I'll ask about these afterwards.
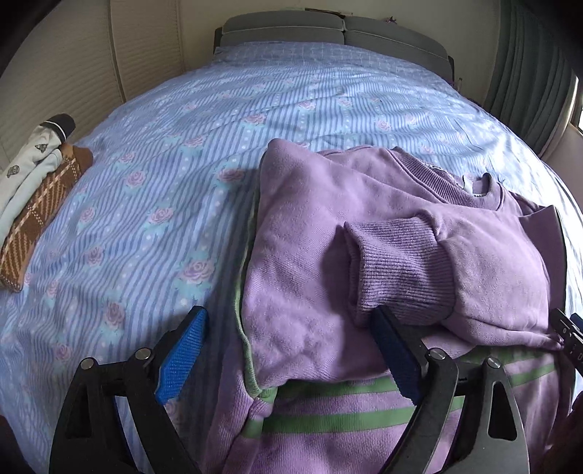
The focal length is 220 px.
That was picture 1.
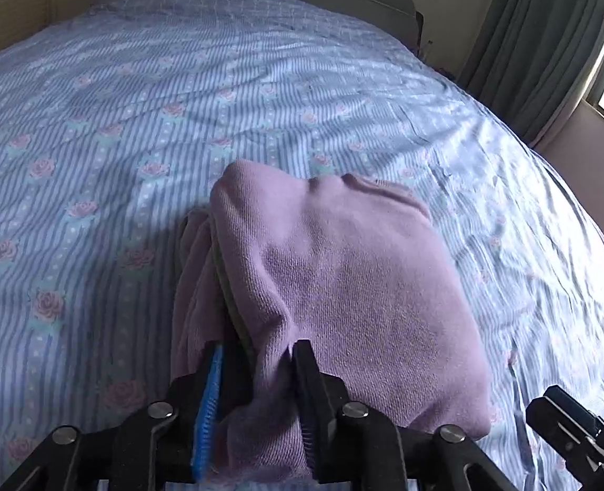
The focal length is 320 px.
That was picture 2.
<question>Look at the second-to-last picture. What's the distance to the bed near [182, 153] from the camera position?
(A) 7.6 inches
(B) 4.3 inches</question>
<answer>A</answer>
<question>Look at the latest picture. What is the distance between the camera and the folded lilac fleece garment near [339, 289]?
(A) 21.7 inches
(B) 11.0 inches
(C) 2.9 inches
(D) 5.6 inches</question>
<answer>D</answer>
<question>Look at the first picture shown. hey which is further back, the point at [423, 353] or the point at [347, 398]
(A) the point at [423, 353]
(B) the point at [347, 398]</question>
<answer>B</answer>
